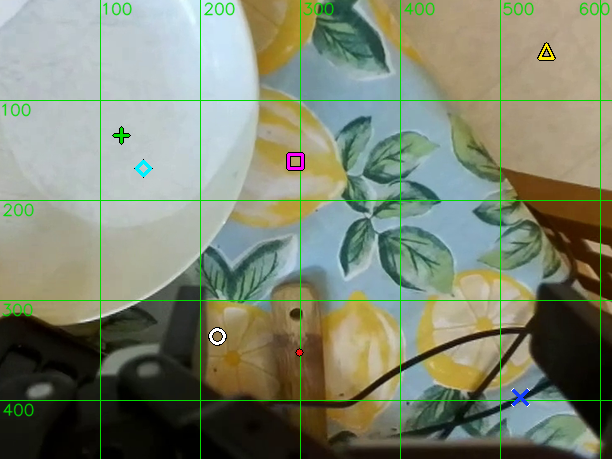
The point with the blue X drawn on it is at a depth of 38cm.
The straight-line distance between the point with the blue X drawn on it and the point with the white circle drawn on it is 19cm.
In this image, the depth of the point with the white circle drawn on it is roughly 33cm.
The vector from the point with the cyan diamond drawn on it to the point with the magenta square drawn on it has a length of 8cm.
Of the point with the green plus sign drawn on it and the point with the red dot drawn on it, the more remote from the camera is the point with the red dot drawn on it.
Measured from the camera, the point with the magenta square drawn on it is 32cm away.
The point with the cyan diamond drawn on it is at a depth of 30cm.
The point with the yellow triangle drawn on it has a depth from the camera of 113cm.
